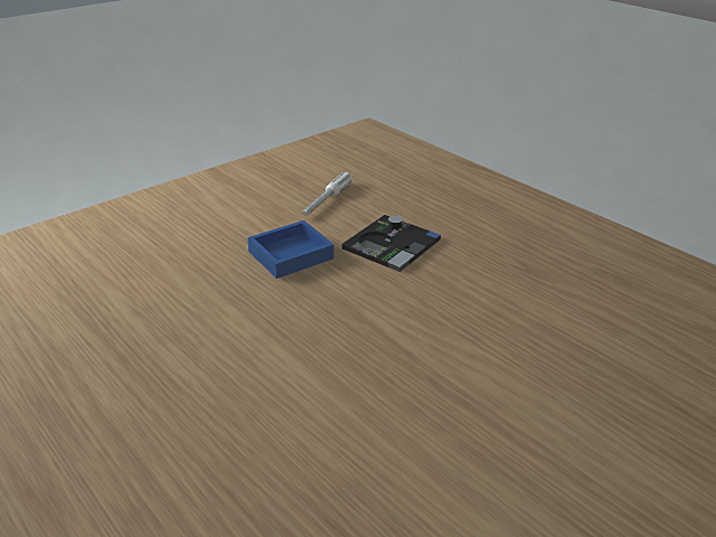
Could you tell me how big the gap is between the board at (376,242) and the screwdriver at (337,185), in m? 0.083 m.
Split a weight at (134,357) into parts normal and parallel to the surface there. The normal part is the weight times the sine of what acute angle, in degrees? 90°.
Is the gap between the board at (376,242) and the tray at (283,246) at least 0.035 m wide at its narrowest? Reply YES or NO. NO.
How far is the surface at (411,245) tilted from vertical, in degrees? 88°.
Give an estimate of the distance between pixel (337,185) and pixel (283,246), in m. 0.170 m.
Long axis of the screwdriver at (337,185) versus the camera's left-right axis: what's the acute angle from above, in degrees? 63°.
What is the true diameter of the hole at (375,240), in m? 0.046 m.
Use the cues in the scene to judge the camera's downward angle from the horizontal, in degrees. 33°.
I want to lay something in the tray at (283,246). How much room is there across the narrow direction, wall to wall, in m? 0.063 m.
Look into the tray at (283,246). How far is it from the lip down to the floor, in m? 0.015 m.
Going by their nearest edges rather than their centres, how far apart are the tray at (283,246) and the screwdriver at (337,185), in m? 0.037 m.
